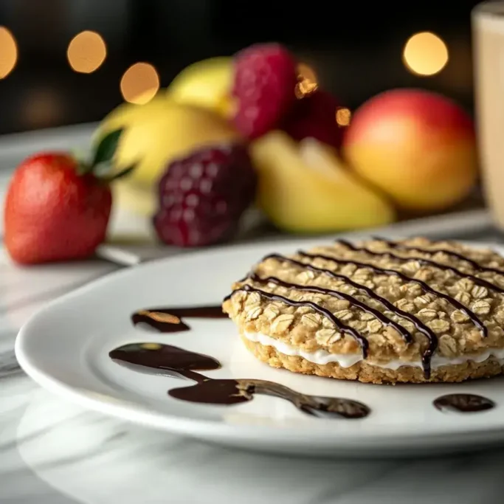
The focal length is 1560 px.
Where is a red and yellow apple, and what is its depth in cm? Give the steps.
Position in the image: (414, 148)
Edges: (353, 115), (474, 183)
Size in pixels = √((474 − 353)² + (183 − 115)²) = 139 px
Physical size ≈ 5.5 cm
Distance = focal length × physical size / size in pixels = 1560 × 5.5 / 139 = 61.7 cm
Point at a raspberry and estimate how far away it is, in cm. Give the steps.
Position in the image: (204, 196)
Edges: (163, 242), (246, 150)
Size in pixels = √((246 − 163)² + (242 − 150)²) = 124 px
Physical size ≈ 4.6 cm
Distance = focal length × physical size / size in pixels = 1560 × 4.6 / 124 = 57.9 cm
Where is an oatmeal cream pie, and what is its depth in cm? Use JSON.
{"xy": [398, 311], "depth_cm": 42.4}
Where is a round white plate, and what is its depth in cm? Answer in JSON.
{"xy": [397, 416], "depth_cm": 39.5}
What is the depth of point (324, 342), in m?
0.411
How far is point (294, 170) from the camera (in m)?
0.602
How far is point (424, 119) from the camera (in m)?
0.617
